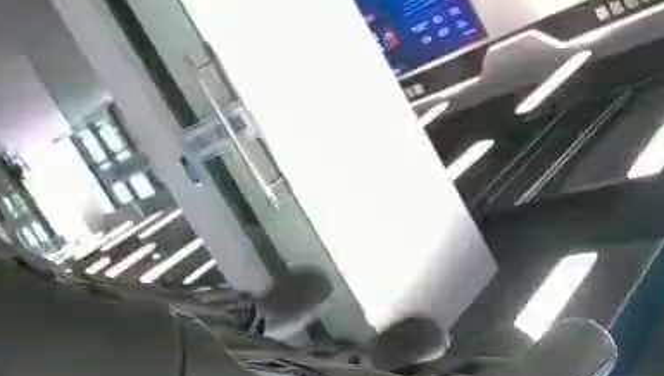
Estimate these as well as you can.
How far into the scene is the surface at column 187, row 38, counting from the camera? The distance between the lens and the surface at column 187, row 38 is 3.47 m.
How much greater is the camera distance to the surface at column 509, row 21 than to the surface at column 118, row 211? Compared with the surface at column 118, row 211, the surface at column 509, row 21 is farther from the lens by 1.33 m.
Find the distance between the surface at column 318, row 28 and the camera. The distance from the camera to the surface at column 318, row 28 comes out to 3.64 m.
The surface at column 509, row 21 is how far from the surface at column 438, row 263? The estimated distance from the surface at column 509, row 21 to the surface at column 438, row 263 is 2.90 m.
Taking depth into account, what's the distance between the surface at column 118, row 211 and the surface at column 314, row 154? The surface at column 118, row 211 and the surface at column 314, row 154 sit about 1.59 m from each other.
